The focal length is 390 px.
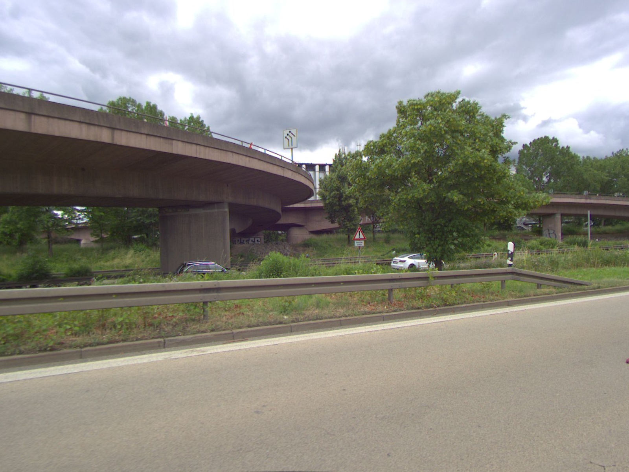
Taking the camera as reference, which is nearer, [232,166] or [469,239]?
[469,239]

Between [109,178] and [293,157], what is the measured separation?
1991 centimetres

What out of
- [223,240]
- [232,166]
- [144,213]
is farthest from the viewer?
[144,213]

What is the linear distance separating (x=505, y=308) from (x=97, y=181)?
62.2ft

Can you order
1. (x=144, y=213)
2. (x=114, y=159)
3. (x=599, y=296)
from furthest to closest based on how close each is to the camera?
(x=144, y=213)
(x=114, y=159)
(x=599, y=296)

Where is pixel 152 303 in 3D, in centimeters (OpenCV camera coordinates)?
(-254, 102, 592)

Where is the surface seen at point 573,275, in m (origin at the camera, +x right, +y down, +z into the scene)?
(9.01, 1.31, 14.04)

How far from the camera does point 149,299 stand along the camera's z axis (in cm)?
546

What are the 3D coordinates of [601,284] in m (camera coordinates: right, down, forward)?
(8.85, 1.45, 12.50)

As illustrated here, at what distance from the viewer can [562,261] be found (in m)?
21.7

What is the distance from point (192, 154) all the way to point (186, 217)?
8.66m

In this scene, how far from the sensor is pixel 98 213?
4412 cm

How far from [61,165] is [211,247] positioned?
1205 cm

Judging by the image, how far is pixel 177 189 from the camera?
24.0 metres

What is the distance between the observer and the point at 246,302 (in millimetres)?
6901

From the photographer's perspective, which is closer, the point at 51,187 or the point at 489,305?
the point at 489,305

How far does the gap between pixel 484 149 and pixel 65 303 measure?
15.3m

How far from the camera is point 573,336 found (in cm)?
630

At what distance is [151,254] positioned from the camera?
41.5 metres

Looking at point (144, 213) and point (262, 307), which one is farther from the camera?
point (144, 213)

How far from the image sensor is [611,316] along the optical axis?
26.7ft

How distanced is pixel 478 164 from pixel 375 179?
429cm

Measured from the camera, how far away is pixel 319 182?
57.8 m
